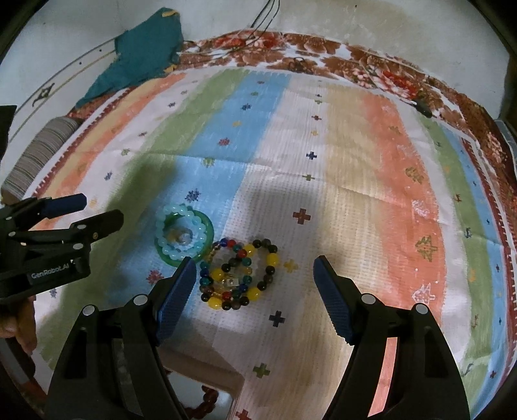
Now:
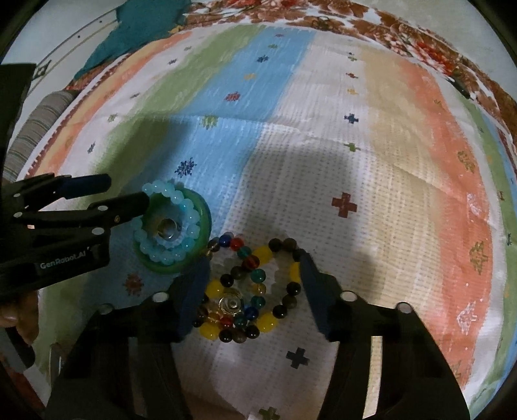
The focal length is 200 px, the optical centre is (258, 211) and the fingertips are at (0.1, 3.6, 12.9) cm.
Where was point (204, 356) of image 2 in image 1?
[211, 324]
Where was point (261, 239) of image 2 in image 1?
[248, 240]
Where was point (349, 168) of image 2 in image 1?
[305, 192]
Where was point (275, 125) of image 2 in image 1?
[255, 165]
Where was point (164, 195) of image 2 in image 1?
[181, 214]
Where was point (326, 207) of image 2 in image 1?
[289, 218]
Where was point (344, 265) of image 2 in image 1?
[303, 255]
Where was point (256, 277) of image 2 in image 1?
[245, 262]
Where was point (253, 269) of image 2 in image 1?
[243, 257]
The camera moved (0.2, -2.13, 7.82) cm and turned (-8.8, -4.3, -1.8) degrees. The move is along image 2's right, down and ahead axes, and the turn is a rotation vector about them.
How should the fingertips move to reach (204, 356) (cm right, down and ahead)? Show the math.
In image 1: (211, 324)
Lens distortion: too large to triangulate
Estimated depth: about 11.1 cm
Right of the camera: about -3.8 cm
Down from the camera: about 10.5 cm
Offset = (right, down, depth) - fingertips = (-3.8, 10.5, 11.1) - (0.1, 3.6, 12.9) = (-3.9, 6.9, -1.8) cm
Is that point where the fingertips would close? no
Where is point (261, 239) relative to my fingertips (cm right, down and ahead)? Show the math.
In image 1: (248, 240)
Lens distortion: small
Corrected for the turn = (248, 240) rotated by (8.8, 4.3, 1.8) degrees = (263, 209)
Parallax in y = 209 - 239 = -30 px
Pixels from centre = 209 - 211 = -2 px
Depth = (focal length * move down - pixels from centre * move ahead) / parallax = (200 * (-2.13) - (-2) * 7.82) / (-30) = (-426 - (-15.64)) / (-30) = -410.36 / (-30) = 13.7 cm
Right of the camera = (x - centre x) * depth / focal length = (261 - 258) * 13.7 / 200 = 0.2 cm
Down from the camera = (y - centre y) * depth / focal length = (239 - 211) * 13.7 / 200 = 1.9 cm
Offset = (right, down, depth) - fingertips = (0.2, 1.9, 13.7) - (0.1, 3.6, 12.9) = (0.1, -1.7, 0.8) cm
Is that point where the fingertips would close? maybe
